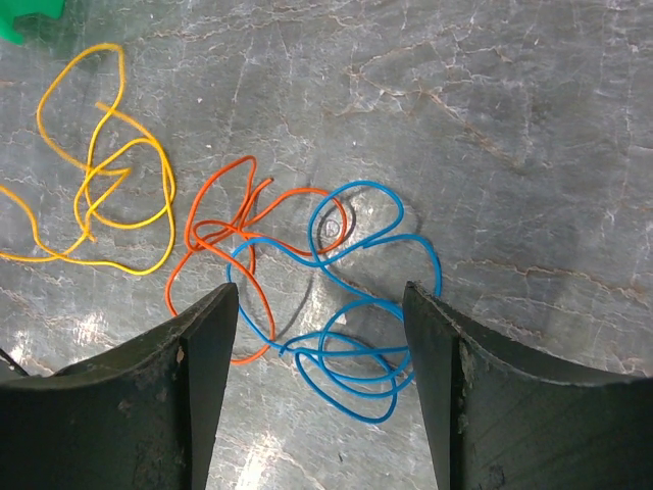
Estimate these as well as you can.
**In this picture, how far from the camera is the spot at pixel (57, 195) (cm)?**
26.0

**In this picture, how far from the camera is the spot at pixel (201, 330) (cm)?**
10.4

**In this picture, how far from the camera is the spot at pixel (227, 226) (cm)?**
19.4

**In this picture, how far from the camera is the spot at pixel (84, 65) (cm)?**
24.8

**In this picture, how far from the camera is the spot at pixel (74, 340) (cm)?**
25.6

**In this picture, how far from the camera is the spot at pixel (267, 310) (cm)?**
19.3

